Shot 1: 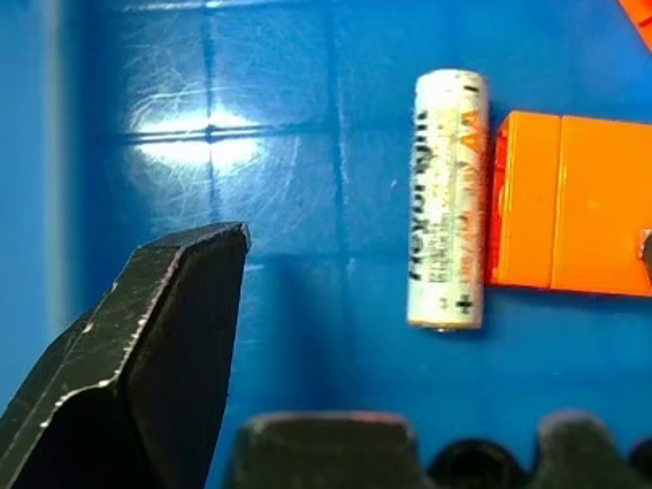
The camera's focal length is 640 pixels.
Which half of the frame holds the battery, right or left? right
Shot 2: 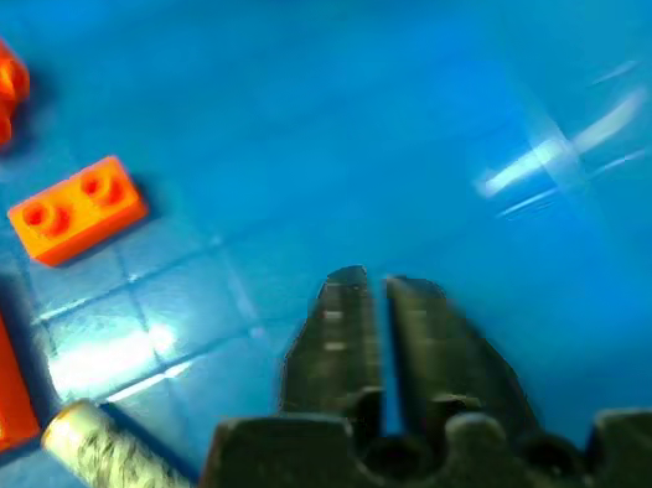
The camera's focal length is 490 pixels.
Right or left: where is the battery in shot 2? left
